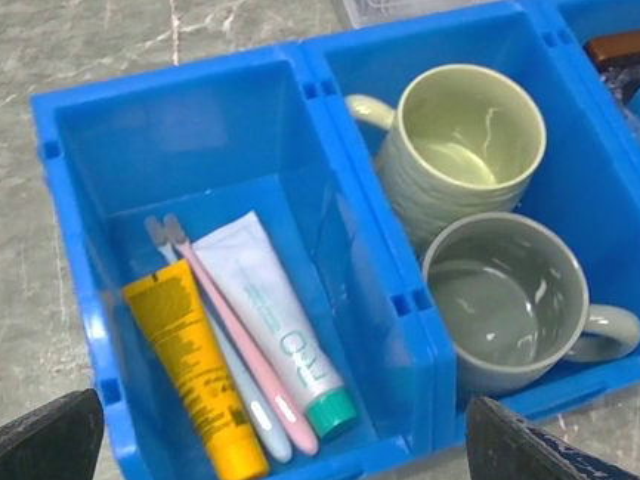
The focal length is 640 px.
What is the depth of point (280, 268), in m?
0.407
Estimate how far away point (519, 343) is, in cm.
37.3
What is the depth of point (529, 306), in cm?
38.1
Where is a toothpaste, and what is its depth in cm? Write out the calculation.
Position in the image: (237, 254)
Edges: (222, 226), (337, 433)
Size in pixels = √((337 - 222)² + (433 - 226)²) = 237 px
Physical size ≈ 15.3 cm
Depth = focal length · physical size / size in pixels = 640 · 15.3 / 237 = 41.3 cm
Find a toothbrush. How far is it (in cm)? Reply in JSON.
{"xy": [293, 421], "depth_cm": 37.0}
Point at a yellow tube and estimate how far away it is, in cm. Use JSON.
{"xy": [163, 296], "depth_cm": 39.4}
